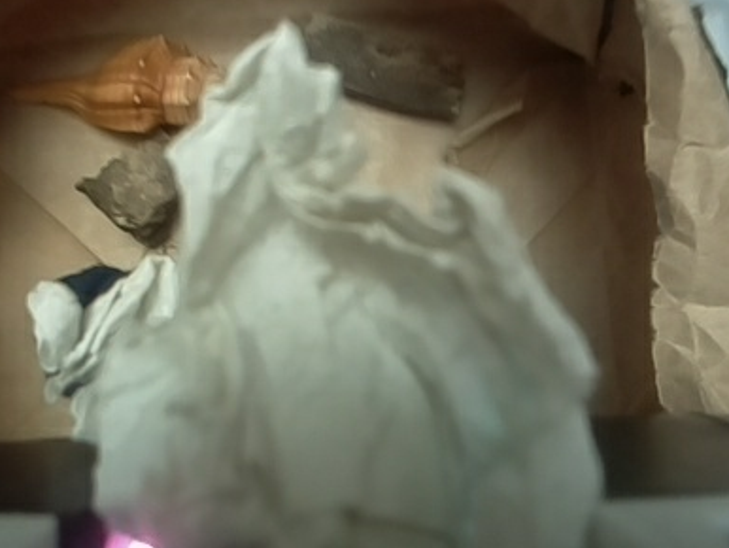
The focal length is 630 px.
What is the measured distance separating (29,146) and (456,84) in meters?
0.152

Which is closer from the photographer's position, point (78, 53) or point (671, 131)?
point (671, 131)

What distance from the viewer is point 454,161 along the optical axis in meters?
0.221

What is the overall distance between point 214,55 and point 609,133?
0.138 metres

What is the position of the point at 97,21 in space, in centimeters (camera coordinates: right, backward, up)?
(-9.1, -20.2, 8.7)

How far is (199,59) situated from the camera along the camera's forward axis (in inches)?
7.84

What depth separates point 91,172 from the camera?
8.30 inches

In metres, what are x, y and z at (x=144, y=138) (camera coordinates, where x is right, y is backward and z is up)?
(-0.076, -0.210, 0.047)

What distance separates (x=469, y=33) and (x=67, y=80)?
14.1cm

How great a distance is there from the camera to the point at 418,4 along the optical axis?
0.694ft

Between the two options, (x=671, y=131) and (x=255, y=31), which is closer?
(x=671, y=131)

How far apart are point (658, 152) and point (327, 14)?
127 mm

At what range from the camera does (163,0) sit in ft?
0.664

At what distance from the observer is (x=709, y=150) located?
120 mm

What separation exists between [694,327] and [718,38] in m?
0.146

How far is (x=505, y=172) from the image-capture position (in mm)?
222

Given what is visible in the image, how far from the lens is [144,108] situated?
7.59 inches

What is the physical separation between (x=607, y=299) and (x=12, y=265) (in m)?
0.211

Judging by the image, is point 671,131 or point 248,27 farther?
point 248,27

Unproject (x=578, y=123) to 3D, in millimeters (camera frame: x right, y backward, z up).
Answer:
(75, -222, 52)

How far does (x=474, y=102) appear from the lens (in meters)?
0.217
